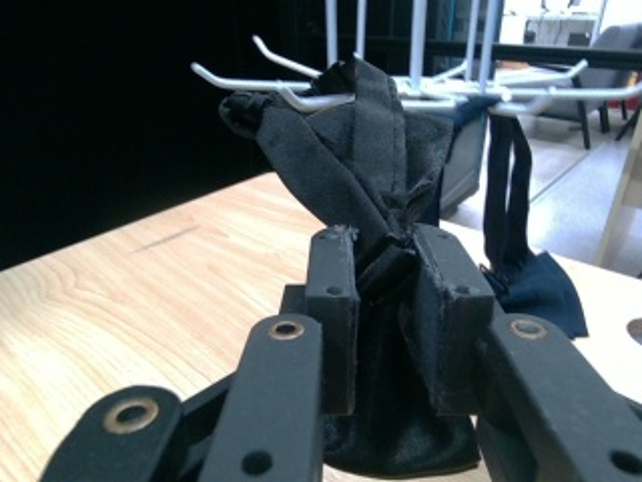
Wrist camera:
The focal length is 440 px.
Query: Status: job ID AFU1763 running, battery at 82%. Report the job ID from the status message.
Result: AFU1763
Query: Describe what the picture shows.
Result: A black gripper is holding a dark cloth item that hangs on a white hooked rack over a wooden table, with another dark cloth item hanging behind it and chairs in the background.
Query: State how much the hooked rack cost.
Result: Can't tell from the photo
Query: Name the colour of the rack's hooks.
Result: White
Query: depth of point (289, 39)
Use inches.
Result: 54.1 inches
